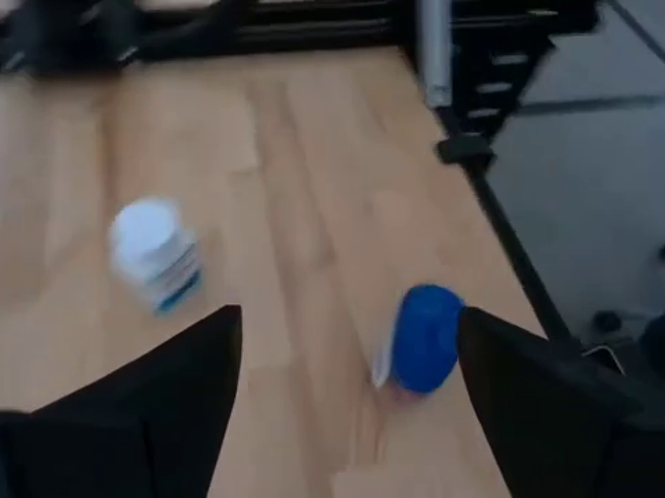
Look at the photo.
(1) Compute the depth of the surface at (295, 311) in camera coordinates.
Solution: 14.0 in
(2) Range to the surface at (162, 375)?
Solution: 2.7 in
(3) camera to the surface at (636, 22) distance pls
Solution: 91.3 in
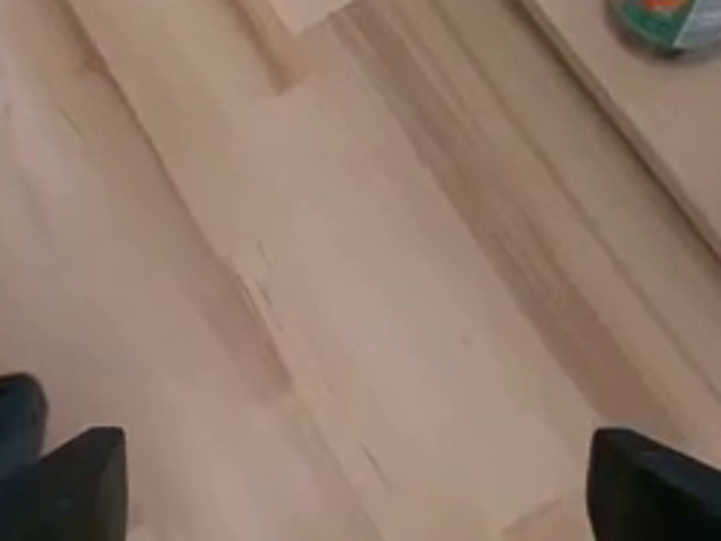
(4) Compute the depth of the surface at (705, 479) in camera coordinates.
Solution: 3.6 in
(5) Range to the surface at (158, 173)?
Solution: 19.0 in
(6) camera to the surface at (81, 30) distance pls
Solution: 20.2 in
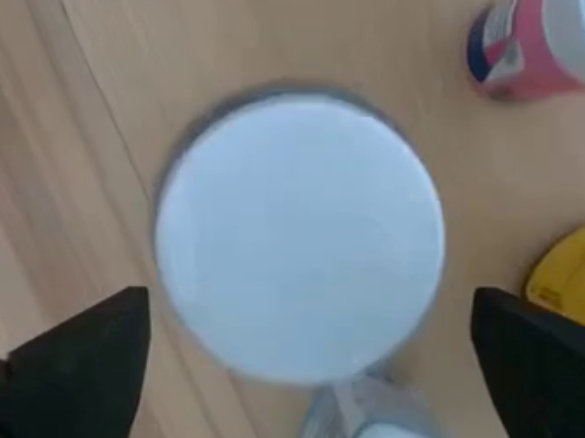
(7) Compute the depth of the surface at (407, 243) in camera coordinates.
Solution: 3.9 in
(8) Range to the surface at (323, 257)?
Solution: 3.8 in
(9) camera to the surface at (56, 227) distance pls
Solution: 10.0 in
